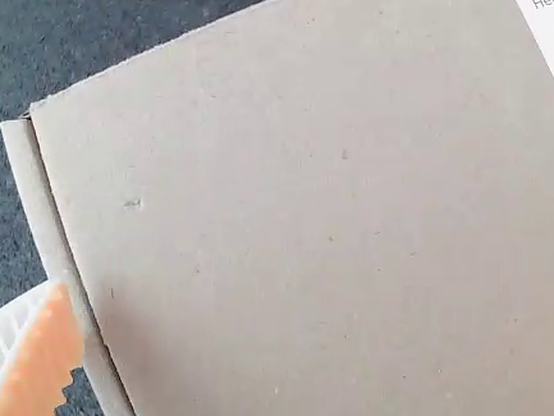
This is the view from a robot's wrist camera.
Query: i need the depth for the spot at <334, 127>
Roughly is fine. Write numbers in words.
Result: one hundred twenty-one millimetres
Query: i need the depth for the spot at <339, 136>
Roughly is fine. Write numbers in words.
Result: one hundred twenty-one millimetres
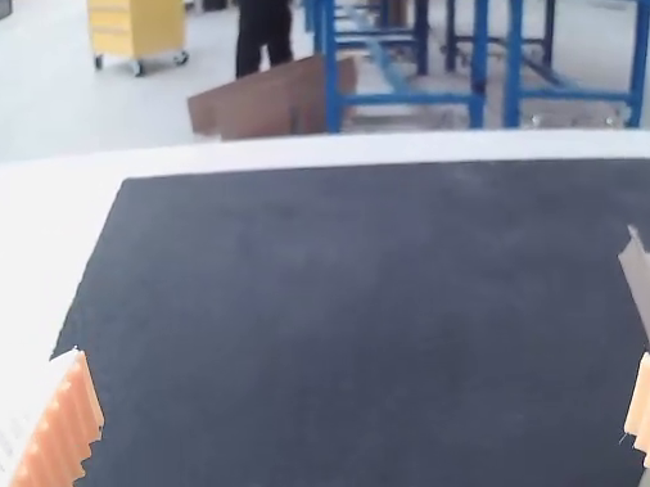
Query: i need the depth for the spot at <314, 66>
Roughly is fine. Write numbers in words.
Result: three thousand ninety-six millimetres
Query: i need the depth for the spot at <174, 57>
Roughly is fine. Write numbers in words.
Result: four thousand nine hundred twenty-four millimetres
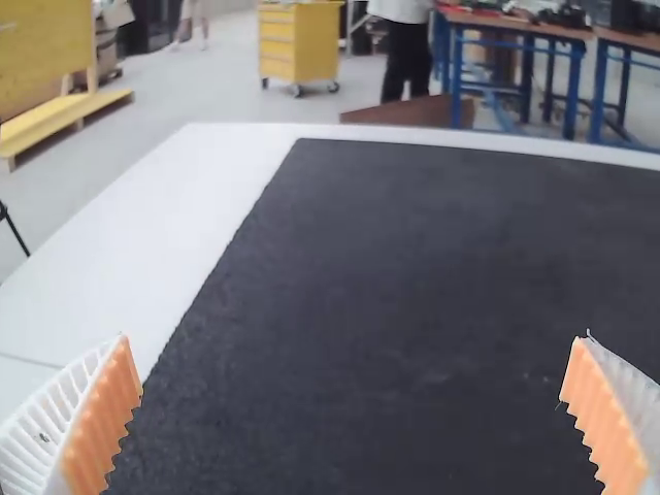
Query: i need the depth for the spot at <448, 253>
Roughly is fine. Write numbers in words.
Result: five hundred eighty-three millimetres
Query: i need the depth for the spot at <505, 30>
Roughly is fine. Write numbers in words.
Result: two thousand six hundred fourteen millimetres
